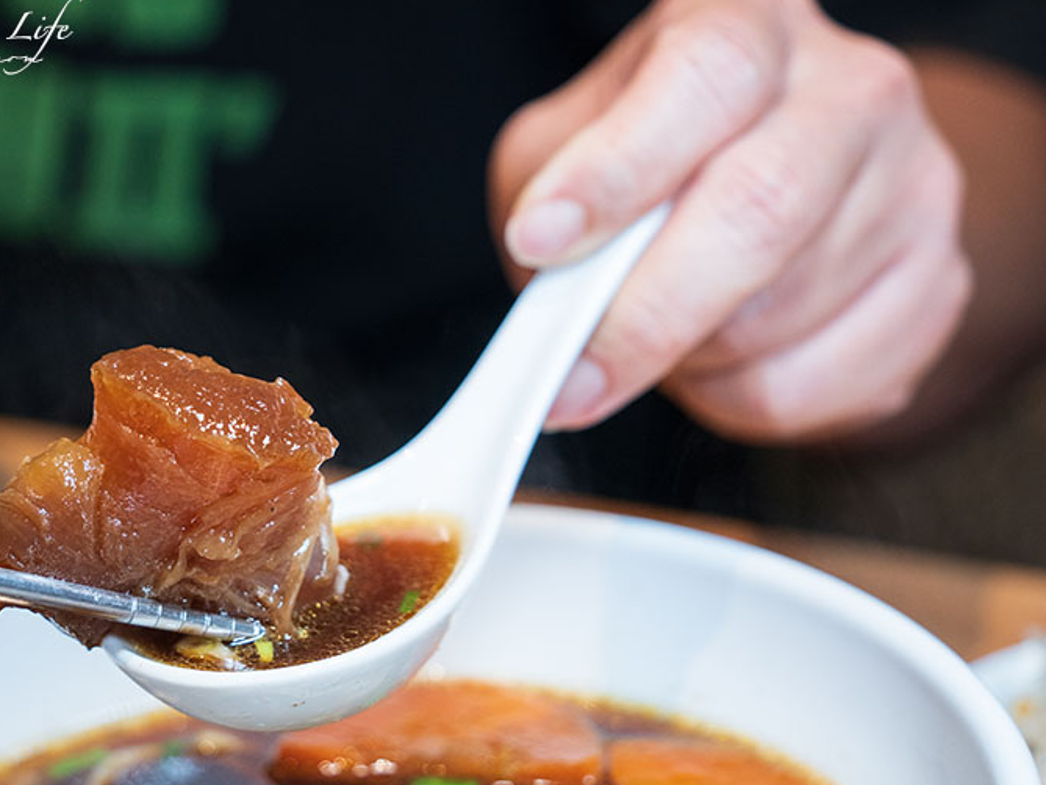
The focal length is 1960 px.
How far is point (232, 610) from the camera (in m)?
0.280
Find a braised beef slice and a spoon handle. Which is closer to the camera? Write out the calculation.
Braised beef slice: at (175, 496), depth ≈ 27.0 cm
Spoon handle: at (533, 360), depth ≈ 32.9 cm
Depths: 27.0 < 32.9
Closer to the camera: braised beef slice
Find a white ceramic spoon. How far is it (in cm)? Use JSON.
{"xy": [429, 482], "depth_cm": 32.4}
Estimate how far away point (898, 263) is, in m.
0.397
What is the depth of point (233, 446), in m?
0.264
